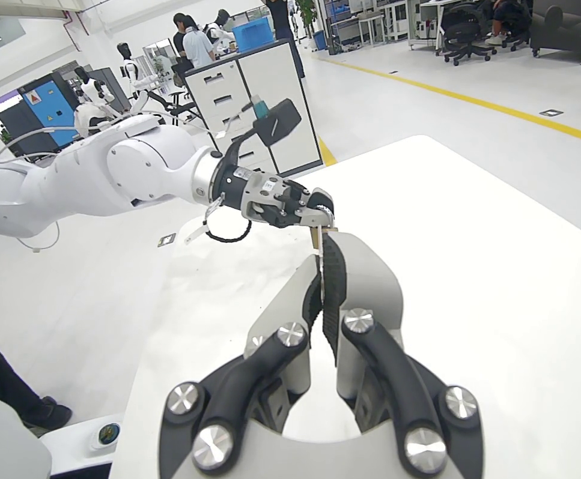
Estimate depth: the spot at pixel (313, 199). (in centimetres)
Approx. 38.9 cm.
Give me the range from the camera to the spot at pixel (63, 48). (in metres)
Approx. 5.200 m.
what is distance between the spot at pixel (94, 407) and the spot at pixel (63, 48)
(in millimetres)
Approx. 6572 mm.
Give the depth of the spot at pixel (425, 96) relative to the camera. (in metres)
Approx. 3.012 m.
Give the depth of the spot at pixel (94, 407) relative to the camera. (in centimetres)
Approx. 129.1 cm.
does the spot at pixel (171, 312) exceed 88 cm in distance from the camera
No.
